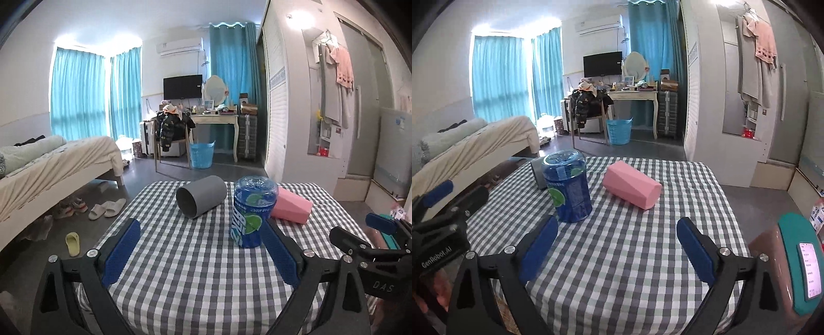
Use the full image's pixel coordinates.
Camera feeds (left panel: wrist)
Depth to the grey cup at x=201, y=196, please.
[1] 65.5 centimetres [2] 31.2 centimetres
[2] 31.2 centimetres
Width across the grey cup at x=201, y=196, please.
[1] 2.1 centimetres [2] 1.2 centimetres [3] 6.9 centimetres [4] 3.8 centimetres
[3] 6.9 centimetres
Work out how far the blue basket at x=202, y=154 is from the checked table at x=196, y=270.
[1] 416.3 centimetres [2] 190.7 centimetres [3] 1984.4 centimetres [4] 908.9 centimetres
[2] 190.7 centimetres
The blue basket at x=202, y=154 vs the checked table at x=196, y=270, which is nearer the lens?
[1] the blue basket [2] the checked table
[2] the checked table
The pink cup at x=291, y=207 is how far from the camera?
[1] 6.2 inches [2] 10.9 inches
[2] 10.9 inches
